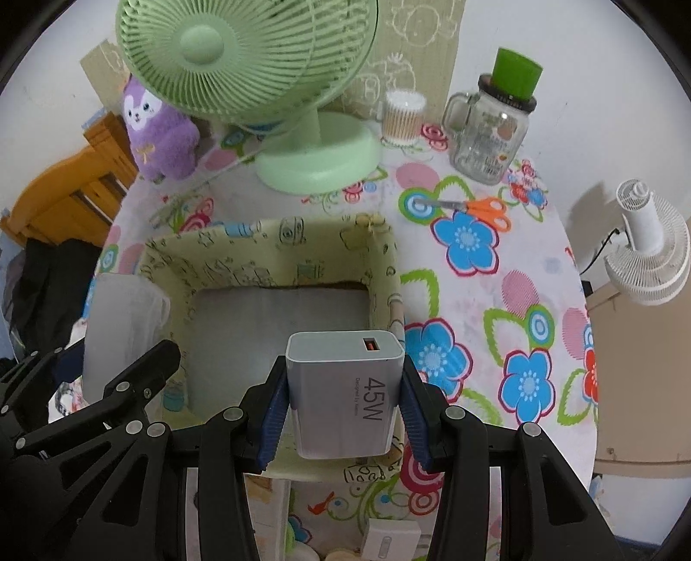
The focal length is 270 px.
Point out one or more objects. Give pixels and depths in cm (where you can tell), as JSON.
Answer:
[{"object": "green desk fan", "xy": [259, 65]}, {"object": "white floor fan", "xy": [648, 250]}, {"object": "yellow-green fabric storage bin", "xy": [272, 253], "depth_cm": 18.7}, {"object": "cotton swab container", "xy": [404, 117], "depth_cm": 28.4}, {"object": "floral tablecloth", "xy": [471, 276], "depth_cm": 25.4}, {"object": "green lid", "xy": [517, 74]}]

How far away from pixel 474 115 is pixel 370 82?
17.1cm

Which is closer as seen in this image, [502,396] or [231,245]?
[231,245]

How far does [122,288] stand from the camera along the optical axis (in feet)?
0.327

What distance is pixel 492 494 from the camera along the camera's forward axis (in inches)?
6.78

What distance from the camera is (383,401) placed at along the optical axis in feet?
0.320

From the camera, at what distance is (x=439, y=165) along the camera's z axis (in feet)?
1.033

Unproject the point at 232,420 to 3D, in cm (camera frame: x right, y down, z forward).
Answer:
(-3.3, 3.7, 6.9)

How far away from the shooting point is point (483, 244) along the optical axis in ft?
0.880

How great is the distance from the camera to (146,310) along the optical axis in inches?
4.13

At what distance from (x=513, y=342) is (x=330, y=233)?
20.9 cm

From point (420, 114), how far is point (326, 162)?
145 millimetres

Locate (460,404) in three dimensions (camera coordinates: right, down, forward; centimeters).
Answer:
(10.6, 9.9, 21.0)

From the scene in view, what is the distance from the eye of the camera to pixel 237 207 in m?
0.300

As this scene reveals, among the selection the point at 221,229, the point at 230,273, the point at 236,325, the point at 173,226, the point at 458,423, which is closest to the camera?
the point at 458,423

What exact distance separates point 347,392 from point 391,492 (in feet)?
0.550

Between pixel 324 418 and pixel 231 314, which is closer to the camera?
pixel 324 418

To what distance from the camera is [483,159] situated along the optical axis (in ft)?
0.866
